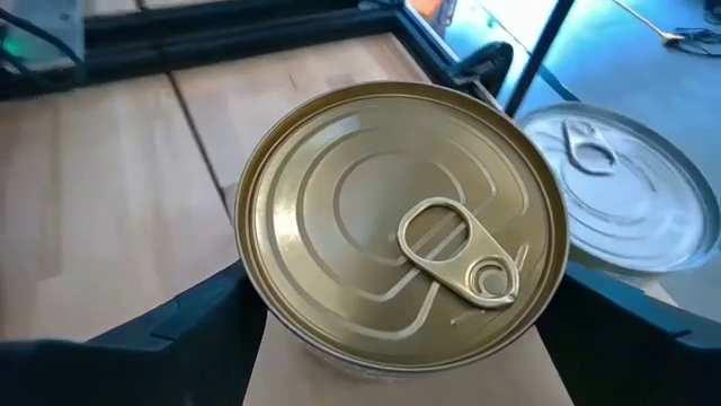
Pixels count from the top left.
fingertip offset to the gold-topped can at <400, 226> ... Left 0.00 meters, up 0.02 meters, back 0.02 meters
